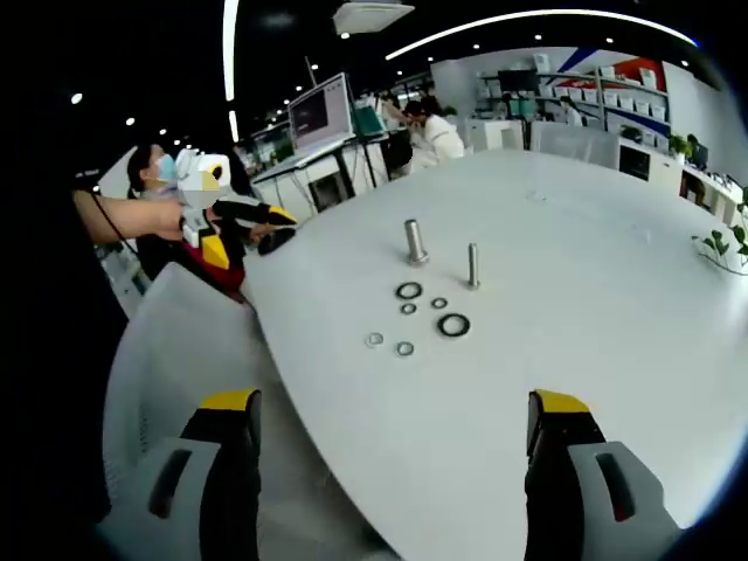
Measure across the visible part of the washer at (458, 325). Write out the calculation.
Real size ≈ 3.5 cm
Edge pixels: (437, 325), (470, 325)
Size in the image = 470 - 437 = 33 px
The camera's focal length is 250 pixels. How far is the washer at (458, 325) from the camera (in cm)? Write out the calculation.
Distance = focal length · real size / size in the image = 250 · 3.5 / 33 = 26.5 cm
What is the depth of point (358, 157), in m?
2.077
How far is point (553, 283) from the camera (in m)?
0.254
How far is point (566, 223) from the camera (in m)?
0.346
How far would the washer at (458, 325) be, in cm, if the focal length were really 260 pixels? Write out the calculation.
Distance = focal length · real size / size in the image = 260 · 3.5 / 33 = 27.6 cm
